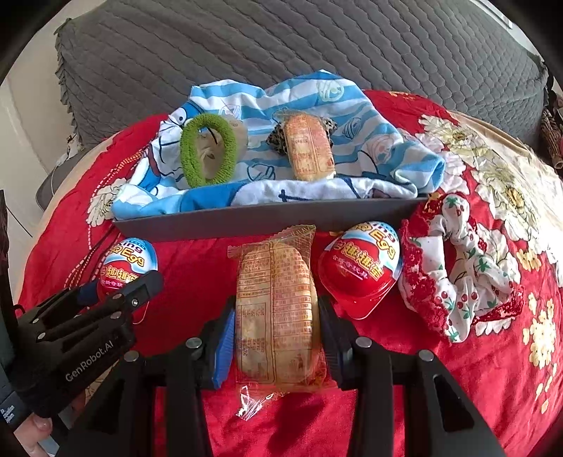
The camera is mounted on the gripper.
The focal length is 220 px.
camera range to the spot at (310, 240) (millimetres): 124
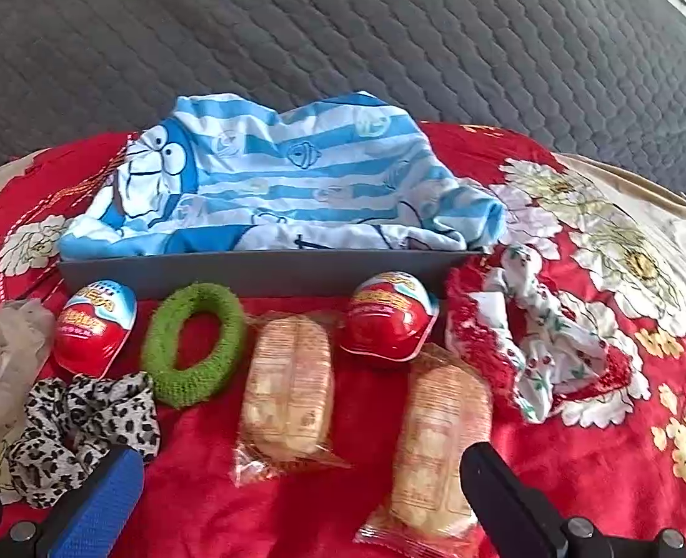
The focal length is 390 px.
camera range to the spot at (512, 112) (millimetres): 653
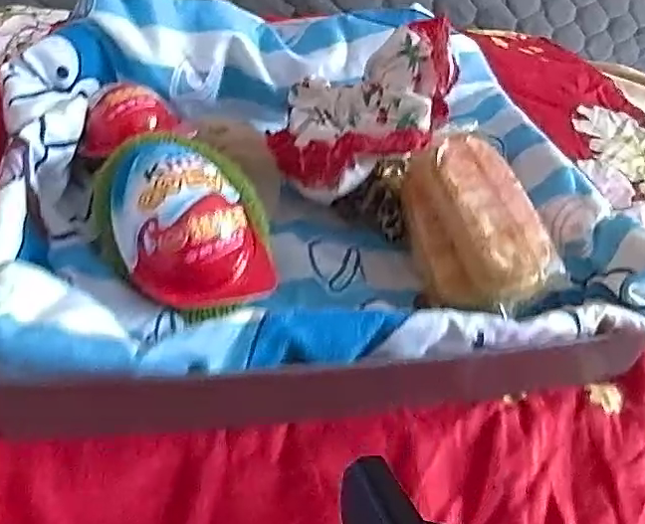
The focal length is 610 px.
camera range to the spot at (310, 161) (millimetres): 280
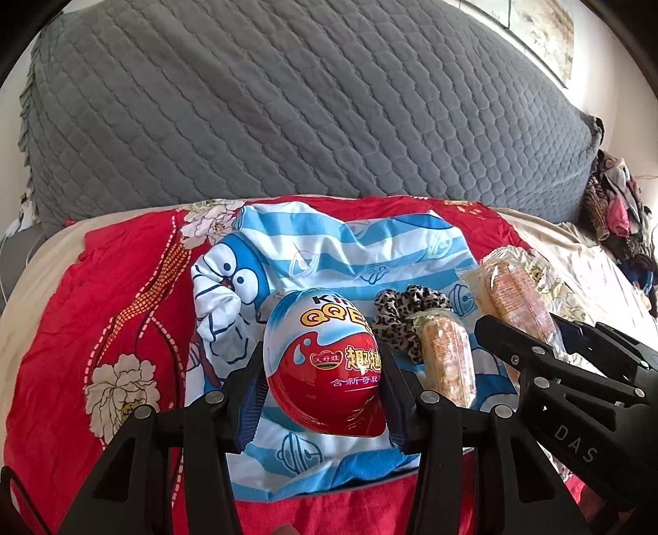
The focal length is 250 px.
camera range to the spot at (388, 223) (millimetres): 257
